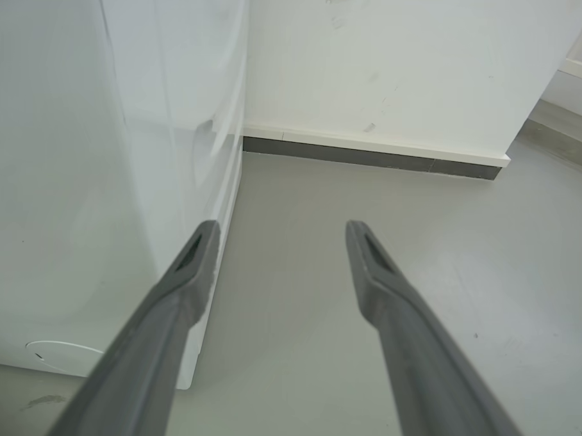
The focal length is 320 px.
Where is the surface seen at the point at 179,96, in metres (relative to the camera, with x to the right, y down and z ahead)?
(-0.078, -0.086, 0.216)

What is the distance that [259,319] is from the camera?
19.51 inches

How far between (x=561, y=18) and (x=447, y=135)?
0.295 metres

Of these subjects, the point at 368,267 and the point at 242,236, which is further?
the point at 242,236

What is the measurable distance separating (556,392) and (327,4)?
75.8 cm

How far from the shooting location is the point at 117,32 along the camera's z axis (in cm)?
12.1

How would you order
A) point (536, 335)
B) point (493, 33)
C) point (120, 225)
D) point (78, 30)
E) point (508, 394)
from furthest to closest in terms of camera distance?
point (493, 33), point (536, 335), point (508, 394), point (120, 225), point (78, 30)

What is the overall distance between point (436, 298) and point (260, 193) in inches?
16.14

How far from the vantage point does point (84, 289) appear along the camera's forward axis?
23.2 cm

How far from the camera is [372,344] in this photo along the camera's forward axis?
49.0 centimetres

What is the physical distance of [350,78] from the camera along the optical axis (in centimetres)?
69.5

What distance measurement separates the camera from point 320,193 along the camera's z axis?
742mm

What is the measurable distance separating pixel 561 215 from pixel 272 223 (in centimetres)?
71.6

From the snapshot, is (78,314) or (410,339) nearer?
(410,339)

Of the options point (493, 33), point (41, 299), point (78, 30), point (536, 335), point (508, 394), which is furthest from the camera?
point (493, 33)

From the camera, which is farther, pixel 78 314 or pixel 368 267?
pixel 78 314

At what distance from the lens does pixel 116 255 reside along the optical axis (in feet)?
0.663

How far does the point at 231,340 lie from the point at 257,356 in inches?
1.77

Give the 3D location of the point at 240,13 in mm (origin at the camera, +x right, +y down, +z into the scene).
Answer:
(-77, -311, 466)

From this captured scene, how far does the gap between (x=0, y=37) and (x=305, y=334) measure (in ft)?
1.544

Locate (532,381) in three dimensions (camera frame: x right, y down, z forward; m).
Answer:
(0.359, 0.244, 0.472)

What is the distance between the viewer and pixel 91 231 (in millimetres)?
186

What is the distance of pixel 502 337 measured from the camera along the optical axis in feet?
1.713
